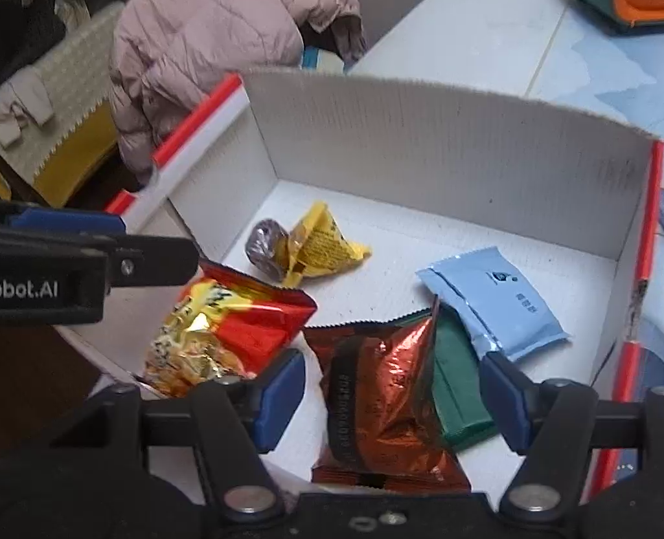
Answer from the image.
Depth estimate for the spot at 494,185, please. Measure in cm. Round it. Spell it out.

twenty-nine centimetres

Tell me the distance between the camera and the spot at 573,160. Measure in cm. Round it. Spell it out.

twenty-four centimetres

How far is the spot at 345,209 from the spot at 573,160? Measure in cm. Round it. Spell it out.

seventeen centimetres

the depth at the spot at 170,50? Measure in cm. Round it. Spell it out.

eighty-four centimetres

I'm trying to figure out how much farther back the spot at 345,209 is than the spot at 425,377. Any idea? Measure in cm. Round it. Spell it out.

fourteen centimetres

